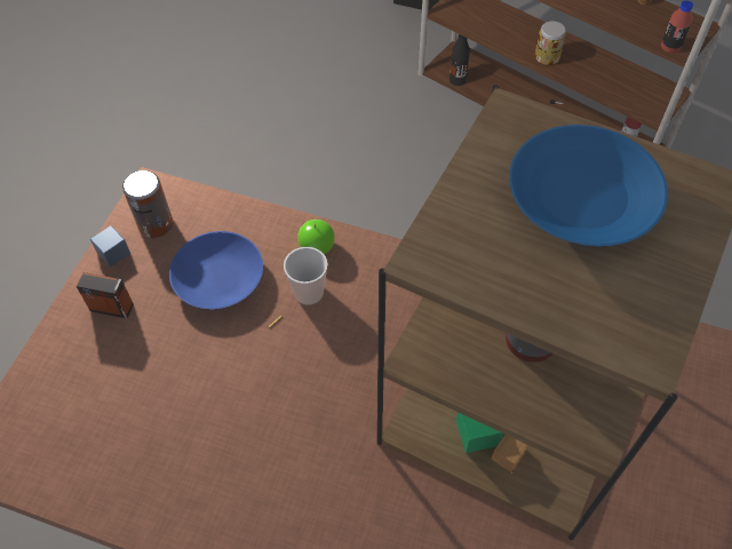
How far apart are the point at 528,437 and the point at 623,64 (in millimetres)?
1876

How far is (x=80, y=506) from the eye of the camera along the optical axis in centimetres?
124.9

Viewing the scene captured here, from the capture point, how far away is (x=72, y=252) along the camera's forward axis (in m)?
2.52

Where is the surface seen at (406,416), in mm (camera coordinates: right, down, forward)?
(65, 228, 1308)

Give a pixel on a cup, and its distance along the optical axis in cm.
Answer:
(307,269), 144.4 cm

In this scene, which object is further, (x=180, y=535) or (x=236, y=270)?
(x=236, y=270)

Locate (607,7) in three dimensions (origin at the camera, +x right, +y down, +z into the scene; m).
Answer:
(0.696, -0.768, 2.351)

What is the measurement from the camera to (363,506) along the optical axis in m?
1.25

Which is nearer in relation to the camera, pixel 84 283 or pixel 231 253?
pixel 84 283

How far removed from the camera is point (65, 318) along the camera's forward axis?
4.695 ft

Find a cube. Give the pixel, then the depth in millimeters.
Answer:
[110, 246], 1460 millimeters

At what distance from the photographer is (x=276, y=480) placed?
4.160 feet

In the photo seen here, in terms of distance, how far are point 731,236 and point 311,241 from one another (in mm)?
1642

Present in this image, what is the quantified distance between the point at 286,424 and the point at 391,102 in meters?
1.78

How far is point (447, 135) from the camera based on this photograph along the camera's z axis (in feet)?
9.11

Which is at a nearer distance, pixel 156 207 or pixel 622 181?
pixel 622 181

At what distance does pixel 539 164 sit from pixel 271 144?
6.241 ft

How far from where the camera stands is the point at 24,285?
8.060ft

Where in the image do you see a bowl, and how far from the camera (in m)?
[215,270], 1.480 m

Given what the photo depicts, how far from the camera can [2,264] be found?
2498 millimetres
